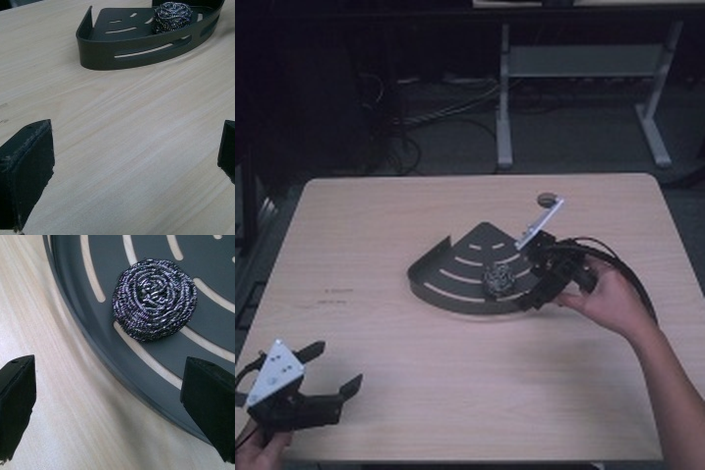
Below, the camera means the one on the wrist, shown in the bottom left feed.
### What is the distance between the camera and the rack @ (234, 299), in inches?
The camera is 7.1 in from the rack @ (234, 299).

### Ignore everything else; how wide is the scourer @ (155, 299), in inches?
I'd say 2.2 in.

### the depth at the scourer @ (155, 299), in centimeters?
14.4 cm, roughly.

